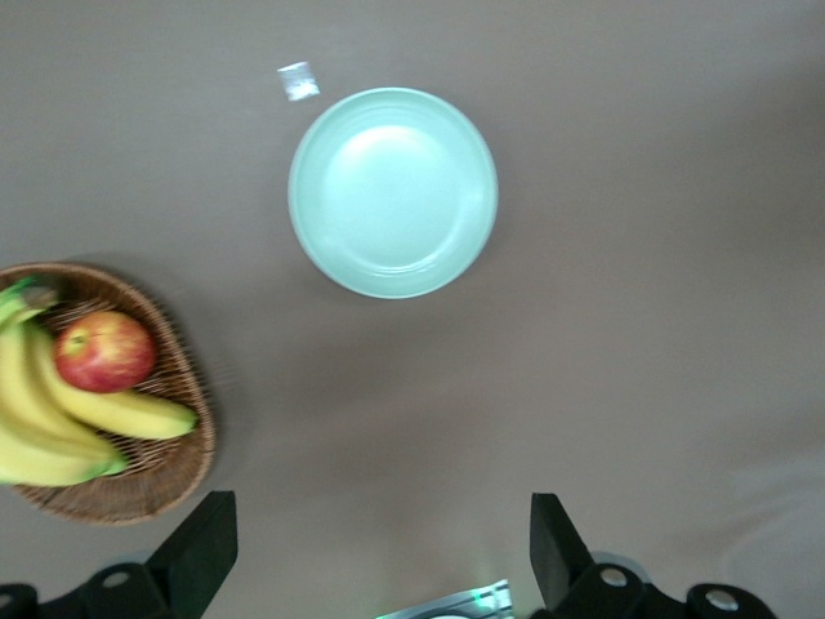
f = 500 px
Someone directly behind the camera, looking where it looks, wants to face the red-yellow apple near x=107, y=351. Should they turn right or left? Left
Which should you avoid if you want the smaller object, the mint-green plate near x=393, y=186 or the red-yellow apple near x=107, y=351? The mint-green plate
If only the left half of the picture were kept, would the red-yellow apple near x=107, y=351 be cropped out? No
